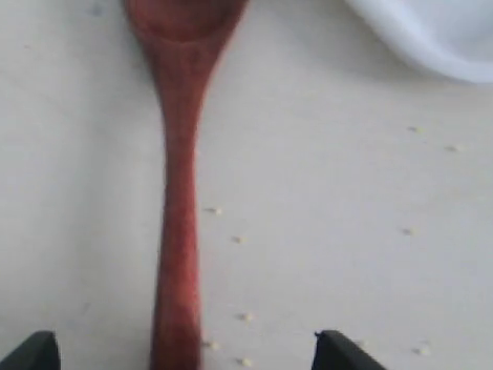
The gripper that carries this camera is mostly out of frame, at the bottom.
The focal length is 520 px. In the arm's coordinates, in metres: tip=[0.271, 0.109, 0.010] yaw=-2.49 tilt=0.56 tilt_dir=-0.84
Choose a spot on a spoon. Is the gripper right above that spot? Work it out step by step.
Spoon: pixel (184, 36)
Spot straight below the gripper: (189, 364)
Gap right in the picture ~ -0.004 m
Gap up in the picture ~ 0.096 m
Picture right, in the arm's axes = (cos(yaw), sin(yaw)) = (cos(-2.49), sin(-2.49)) = (-0.795, -0.606)
Picture up, in the arm's axes = (-sin(yaw), cos(yaw)) = (0.606, -0.795)
Move = gap right * picture right + gap up * picture up = -0.004 * (-0.795, -0.606) + 0.096 * (0.606, -0.795) = (0.061, -0.074) m
New position = tip + move = (0.271, 0.109) + (0.061, -0.074) = (0.332, 0.035) m
Distance to move = sqrt(0.061**2 + (-0.074)**2) = 0.096 m
Lined up (within 0.02 m)? 0.096 >= 0.02, so no
